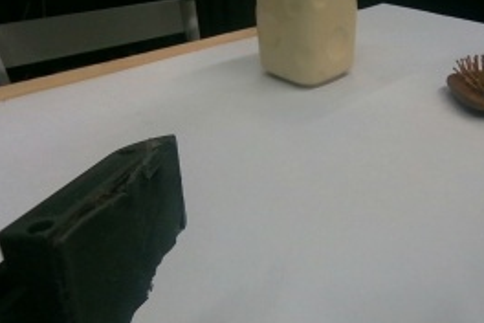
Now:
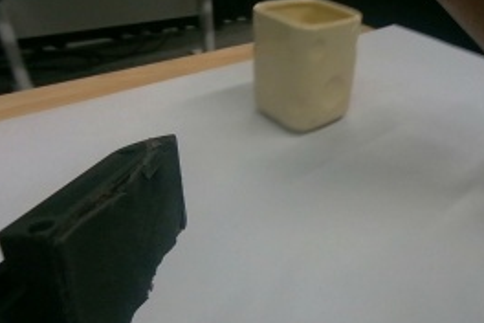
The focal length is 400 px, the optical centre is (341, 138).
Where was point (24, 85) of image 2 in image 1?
hidden
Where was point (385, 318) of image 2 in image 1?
[421, 218]
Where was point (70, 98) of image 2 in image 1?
[76, 82]
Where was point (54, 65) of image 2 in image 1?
hidden
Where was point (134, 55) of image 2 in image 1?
hidden
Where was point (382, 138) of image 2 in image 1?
[389, 86]
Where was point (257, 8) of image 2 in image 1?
out of view
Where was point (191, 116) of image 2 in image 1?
[200, 82]
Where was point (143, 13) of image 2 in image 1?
[130, 33]
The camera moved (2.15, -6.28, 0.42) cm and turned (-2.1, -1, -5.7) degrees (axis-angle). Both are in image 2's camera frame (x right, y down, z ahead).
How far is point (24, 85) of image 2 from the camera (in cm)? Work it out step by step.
Match in image 1: hidden, so can't triangulate
Estimated depth ≈ 145.1 cm
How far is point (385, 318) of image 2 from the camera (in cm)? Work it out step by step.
Match in image 1: (421, 218)
Lens distortion: small
With the camera's turn undone = (421, 218) rotated by (2.1, 1, 5.7) degrees = (420, 211)
Parallax in y = 211 − 318 = -107 px
Pixels from centre = 211 − 138 = 73 px
Depth = (focal length × move down − pixels from centre × move ahead) ÷ parallax = (400 × (-6.28) − 73 × 0.42) ÷ (-107) = (-2512 − 30.66) ÷ (-107) = -2542.66 ÷ (-107) = 23.8 cm
